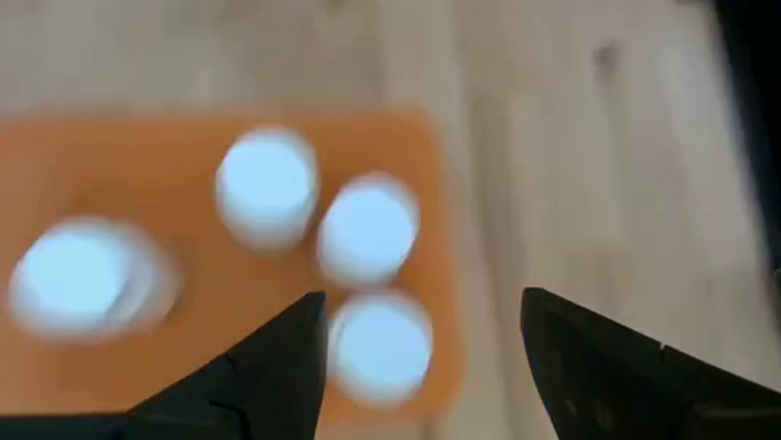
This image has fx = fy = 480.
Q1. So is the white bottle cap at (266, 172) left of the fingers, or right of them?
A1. Left

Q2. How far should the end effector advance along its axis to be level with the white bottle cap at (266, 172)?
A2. 2.9 in

